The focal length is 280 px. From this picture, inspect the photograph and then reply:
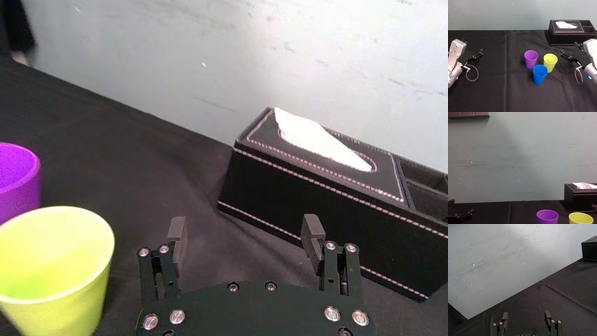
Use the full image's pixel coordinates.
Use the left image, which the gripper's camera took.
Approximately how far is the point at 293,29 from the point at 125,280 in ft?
1.871

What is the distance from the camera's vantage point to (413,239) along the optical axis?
253 millimetres

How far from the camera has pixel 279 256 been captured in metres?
0.291

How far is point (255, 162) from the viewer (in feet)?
0.922

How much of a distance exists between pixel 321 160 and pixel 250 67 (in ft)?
1.419

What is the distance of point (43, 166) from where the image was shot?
32.1cm

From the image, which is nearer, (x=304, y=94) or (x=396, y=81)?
(x=396, y=81)

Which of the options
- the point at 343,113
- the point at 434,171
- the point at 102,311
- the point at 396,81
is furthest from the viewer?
the point at 343,113

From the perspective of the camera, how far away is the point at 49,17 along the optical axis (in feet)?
2.625

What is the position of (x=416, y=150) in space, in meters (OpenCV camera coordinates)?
(0.422, -0.050, 0.606)

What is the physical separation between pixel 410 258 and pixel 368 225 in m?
0.052

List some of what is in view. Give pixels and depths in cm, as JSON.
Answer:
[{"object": "yellow-green cup", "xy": [52, 272], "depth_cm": 18.9}]

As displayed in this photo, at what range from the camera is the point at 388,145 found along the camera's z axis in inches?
24.55

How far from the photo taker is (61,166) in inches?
12.94

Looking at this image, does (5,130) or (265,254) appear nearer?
(265,254)

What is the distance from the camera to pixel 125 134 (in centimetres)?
41.7

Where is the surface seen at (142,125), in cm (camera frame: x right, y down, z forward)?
(-14.0, -7.8, 45.2)

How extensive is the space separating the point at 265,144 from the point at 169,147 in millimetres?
181
